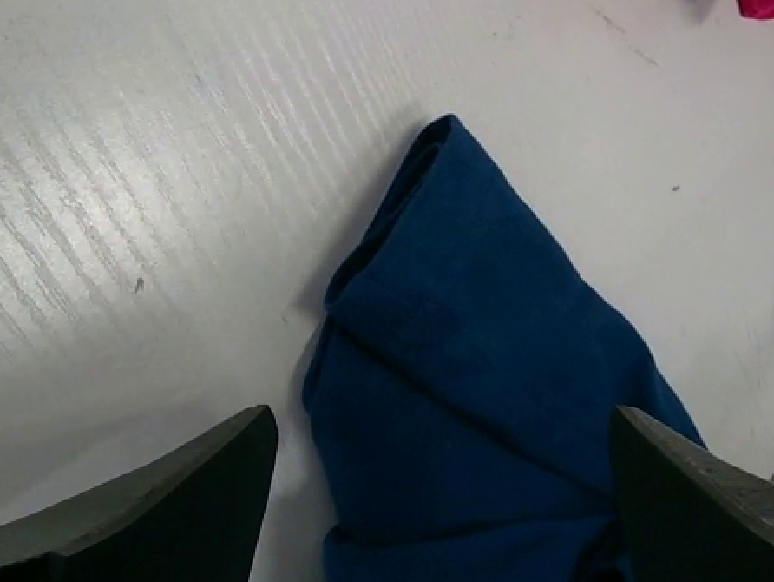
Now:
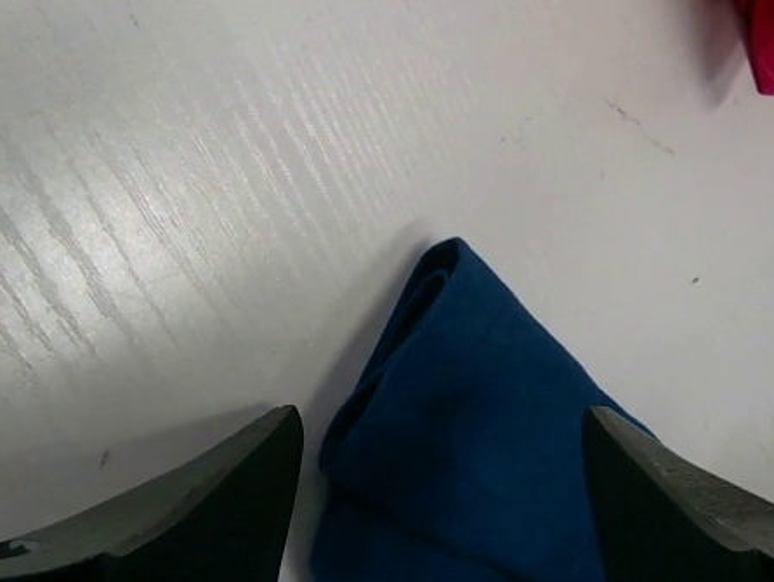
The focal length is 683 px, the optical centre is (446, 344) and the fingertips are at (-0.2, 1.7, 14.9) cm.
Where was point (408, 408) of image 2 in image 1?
[406, 264]
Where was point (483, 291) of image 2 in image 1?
[474, 164]
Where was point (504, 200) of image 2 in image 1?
[495, 89]
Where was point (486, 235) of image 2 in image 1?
[477, 119]
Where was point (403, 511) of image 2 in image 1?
[398, 357]
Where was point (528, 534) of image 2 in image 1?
[514, 398]
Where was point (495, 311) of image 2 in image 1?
[485, 185]
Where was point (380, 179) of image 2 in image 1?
[381, 58]
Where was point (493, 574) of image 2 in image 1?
[482, 432]
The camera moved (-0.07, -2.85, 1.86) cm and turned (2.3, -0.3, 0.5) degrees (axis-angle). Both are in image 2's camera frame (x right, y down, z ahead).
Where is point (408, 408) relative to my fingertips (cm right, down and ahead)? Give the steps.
Same point in image 1: (406, 264)
Lens distortion: small
With the camera's turn undone = (406, 264) rotated by (-2.3, 0.3, -0.5) degrees = (409, 292)
Disparity in y = 292 - 408 = -116 px
Pixels from centre = 292 - 344 = -52 px
Depth = (focal length * move down - pixels from centre * move ahead) / disparity = (683 * (-2.85) - (-52) * 1.86) / (-116) = (-1946.55 - (-96.72)) / (-116) = -1849.83 / (-116) = 15.9 cm
Right of the camera = (x - centre x) * depth / focal length = (408 - 446) * 15.9 / 683 = -0.9 cm
Down from the camera = (y - centre y) * depth / focal length = (408 - 344) * 15.9 / 683 = 1.5 cm
Offset = (right, down, depth) - fingertips = (-0.9, 1.5, 15.9) - (-0.2, 1.7, 14.9) = (-0.7, -0.2, 1.0) cm
Between the fingers? maybe
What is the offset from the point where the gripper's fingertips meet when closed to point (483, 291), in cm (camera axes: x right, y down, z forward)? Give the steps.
Same point in image 1: (474, 164)
Lens distortion: small
With the camera's turn undone = (474, 164) rotated by (-2.3, 0.3, -0.5) degrees = (476, 193)
Disparity in y = 193 - 291 = -98 px
Pixels from centre = 193 - 344 = -151 px
Depth = (focal length * move down - pixels from centre * move ahead) / disparity = (683 * (-2.85) - (-151) * 1.86) / (-98) = (-1946.55 - (-280.86)) / (-98) = -1665.69 / (-98) = 17.0 cm
Right of the camera = (x - centre x) * depth / focal length = (483 - 446) * 17.0 / 683 = 0.9 cm
Down from the camera = (y - centre y) * depth / focal length = (291 - 344) * 17.0 / 683 = -1.3 cm
Offset = (right, down, depth) - fingertips = (0.9, -1.3, 17.0) - (-0.2, 1.7, 14.9) = (1.1, -3.0, 2.1) cm
Between the fingers? no
